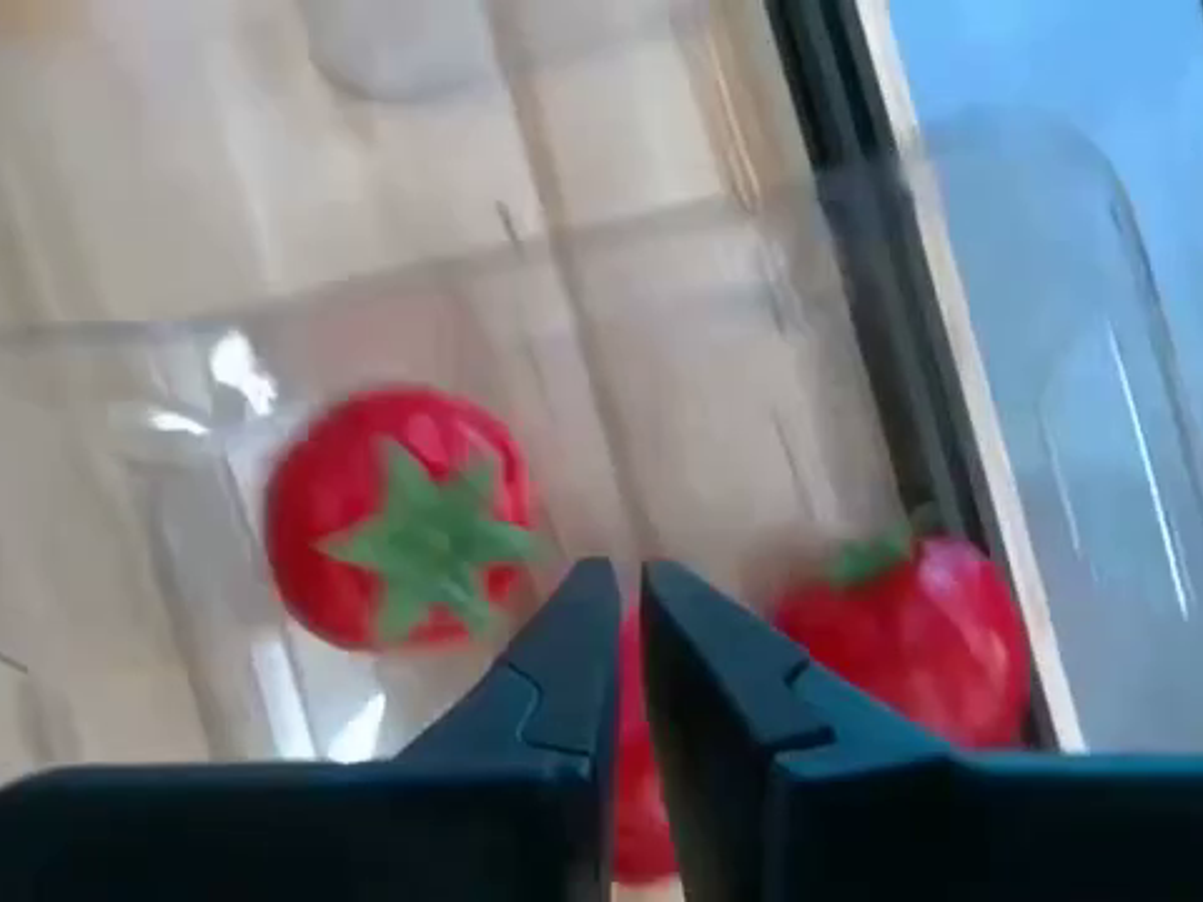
The span of the tomato at pixel x=394, y=492 from edge to edge is 2.4 in.
The tomato at pixel x=394, y=492 has a depth from the camera of 7.3 in.
